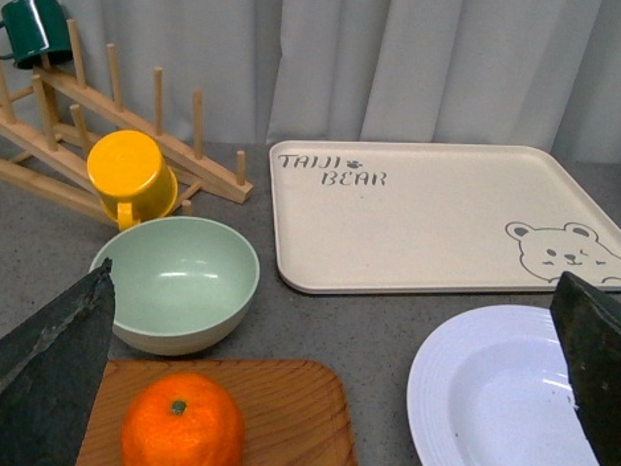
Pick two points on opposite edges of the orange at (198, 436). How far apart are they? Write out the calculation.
Physical span: about 7.0 cm
Opposite edges: (122, 436), (244, 436)
Apparent span = 244 - 122 = 122 px
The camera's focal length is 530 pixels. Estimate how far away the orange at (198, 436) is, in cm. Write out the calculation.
Distance = focal length * physical span / apparent span = 530 * 7.0 / 122 = 30.4 cm
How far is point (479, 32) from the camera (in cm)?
64.9
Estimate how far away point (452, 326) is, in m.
0.431
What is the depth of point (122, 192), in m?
0.470
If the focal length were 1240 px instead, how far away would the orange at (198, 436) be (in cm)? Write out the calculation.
Distance = focal length * physical span / apparent span = 1240 * 7.0 / 122 = 71.1 cm
